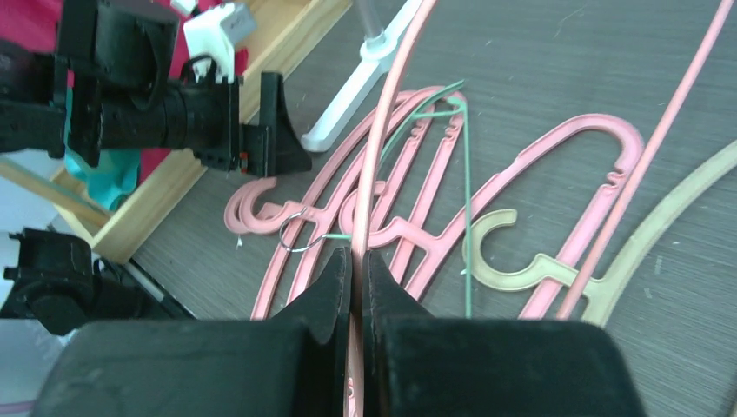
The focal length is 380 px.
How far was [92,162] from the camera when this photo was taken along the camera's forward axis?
29.7 centimetres

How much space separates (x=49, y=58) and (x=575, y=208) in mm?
450

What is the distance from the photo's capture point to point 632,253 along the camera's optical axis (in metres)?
0.306

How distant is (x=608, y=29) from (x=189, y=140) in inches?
18.92

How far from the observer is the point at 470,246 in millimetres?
350

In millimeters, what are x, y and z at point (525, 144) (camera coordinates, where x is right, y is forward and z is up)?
(172, 399, 73)

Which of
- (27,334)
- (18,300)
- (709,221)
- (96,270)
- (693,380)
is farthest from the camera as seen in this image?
(27,334)

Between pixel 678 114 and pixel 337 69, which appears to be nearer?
pixel 678 114

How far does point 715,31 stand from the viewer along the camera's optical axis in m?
0.379

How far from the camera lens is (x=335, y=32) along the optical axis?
62.5 centimetres

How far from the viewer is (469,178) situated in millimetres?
387

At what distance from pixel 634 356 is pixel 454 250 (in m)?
0.162

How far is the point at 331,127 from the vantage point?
48.9cm

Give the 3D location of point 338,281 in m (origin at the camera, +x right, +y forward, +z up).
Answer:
(-0.007, 0.105, -0.019)

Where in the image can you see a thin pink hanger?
(363, 216)

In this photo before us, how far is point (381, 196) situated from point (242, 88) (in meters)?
0.295

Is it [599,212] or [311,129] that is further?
[311,129]

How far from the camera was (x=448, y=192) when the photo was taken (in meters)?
0.403
